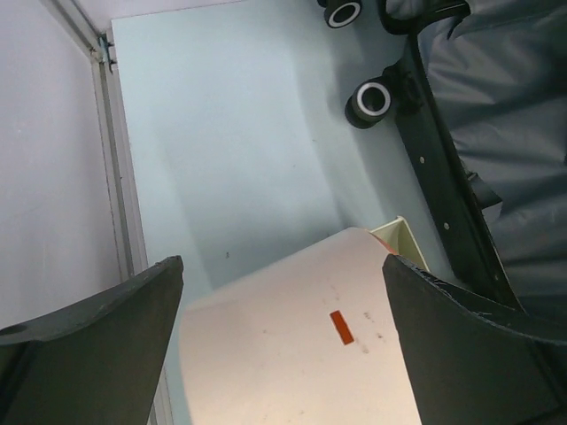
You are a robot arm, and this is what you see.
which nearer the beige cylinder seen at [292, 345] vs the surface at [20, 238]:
beige cylinder seen at [292, 345]
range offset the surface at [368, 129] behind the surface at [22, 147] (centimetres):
17.3
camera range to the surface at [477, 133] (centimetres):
50.5
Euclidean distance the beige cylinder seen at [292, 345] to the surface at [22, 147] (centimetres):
31.7
